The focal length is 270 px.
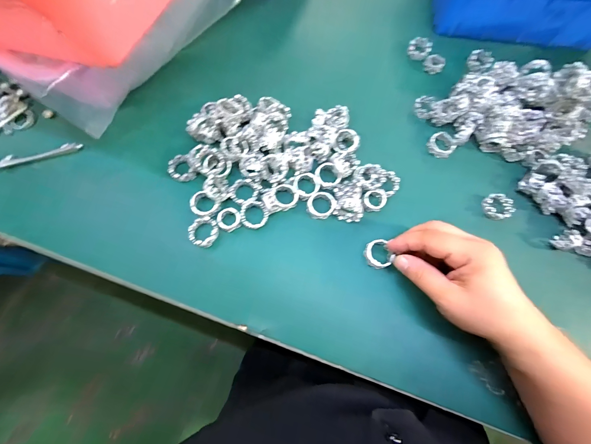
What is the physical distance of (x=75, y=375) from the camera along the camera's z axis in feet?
2.751

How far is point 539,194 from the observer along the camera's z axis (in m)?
0.287

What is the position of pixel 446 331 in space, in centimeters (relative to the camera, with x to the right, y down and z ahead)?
(14.3, 10.3, 25.1)

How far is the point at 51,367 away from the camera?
81.2cm

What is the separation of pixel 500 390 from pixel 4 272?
4.201 feet

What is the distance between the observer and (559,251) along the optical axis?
0.280 metres

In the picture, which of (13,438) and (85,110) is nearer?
(85,110)

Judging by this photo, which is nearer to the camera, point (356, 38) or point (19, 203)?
point (19, 203)

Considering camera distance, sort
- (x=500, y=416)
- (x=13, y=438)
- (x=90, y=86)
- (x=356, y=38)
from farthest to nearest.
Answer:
(x=13, y=438), (x=356, y=38), (x=90, y=86), (x=500, y=416)

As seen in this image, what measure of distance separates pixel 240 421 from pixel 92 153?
0.313 m

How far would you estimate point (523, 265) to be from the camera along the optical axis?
11.56 inches

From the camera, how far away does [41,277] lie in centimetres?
85.7

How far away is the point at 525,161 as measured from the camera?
0.309 meters

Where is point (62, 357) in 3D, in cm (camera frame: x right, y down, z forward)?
(-71.4, 41.7, 81.8)

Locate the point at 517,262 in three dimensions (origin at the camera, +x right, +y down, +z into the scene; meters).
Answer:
(0.248, 0.045, 0.296)

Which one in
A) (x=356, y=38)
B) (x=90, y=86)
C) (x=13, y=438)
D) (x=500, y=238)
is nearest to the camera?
(x=90, y=86)

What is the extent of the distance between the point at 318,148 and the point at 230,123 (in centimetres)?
10.0

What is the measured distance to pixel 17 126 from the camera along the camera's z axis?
302mm

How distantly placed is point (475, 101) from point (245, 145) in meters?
0.262

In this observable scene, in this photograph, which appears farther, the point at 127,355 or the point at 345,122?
the point at 127,355

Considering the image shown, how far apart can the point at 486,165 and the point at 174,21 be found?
0.402 meters

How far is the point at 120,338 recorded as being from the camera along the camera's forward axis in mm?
887

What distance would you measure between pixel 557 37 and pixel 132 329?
4.024 ft
